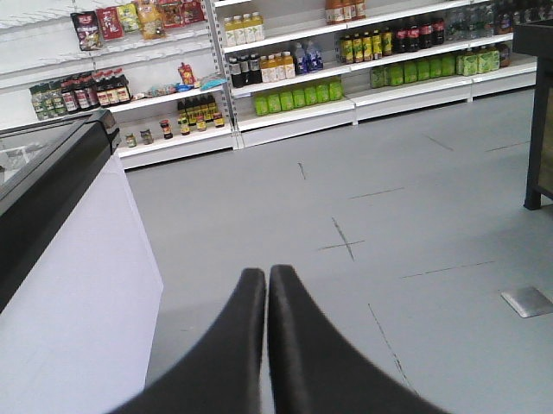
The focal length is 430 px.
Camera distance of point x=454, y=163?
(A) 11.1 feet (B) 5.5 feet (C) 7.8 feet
C
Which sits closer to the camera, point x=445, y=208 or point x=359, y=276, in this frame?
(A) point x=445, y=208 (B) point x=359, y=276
B
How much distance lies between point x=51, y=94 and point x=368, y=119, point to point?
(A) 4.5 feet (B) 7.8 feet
B
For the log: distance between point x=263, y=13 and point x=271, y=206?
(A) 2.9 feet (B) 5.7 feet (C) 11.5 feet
B
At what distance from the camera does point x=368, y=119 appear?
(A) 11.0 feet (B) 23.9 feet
A
